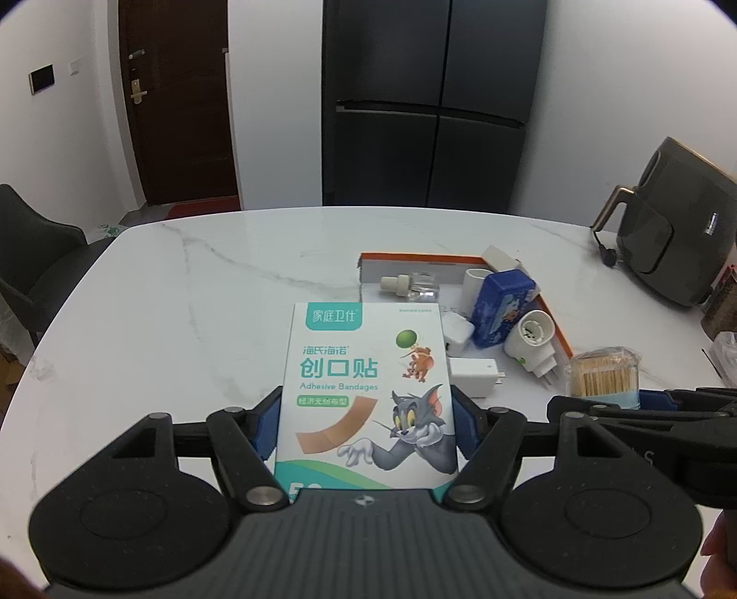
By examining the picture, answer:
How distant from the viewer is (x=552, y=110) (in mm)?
1059

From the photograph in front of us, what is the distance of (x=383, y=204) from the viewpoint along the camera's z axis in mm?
1444

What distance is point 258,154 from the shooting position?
1.203m

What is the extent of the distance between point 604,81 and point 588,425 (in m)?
1.247

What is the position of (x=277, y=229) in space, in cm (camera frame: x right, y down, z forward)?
(-15.8, -15.0, 57.7)

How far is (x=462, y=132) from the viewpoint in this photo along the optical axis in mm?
1216

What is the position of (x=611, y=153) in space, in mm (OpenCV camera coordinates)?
(789, -525, 814)

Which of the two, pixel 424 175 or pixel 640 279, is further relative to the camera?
pixel 424 175

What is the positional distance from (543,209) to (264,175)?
3.843 feet

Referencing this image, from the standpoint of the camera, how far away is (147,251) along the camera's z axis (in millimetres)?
523

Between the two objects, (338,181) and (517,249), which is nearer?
(517,249)

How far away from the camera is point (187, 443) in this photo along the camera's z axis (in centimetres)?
8.8

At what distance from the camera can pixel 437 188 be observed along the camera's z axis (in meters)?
1.398

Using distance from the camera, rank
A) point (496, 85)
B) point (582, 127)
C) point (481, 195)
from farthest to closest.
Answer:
point (481, 195) > point (496, 85) > point (582, 127)

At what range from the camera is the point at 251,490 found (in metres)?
0.062

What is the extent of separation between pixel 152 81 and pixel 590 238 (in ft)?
8.124

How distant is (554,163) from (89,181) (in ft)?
8.195

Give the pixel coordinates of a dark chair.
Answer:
(32, 258)
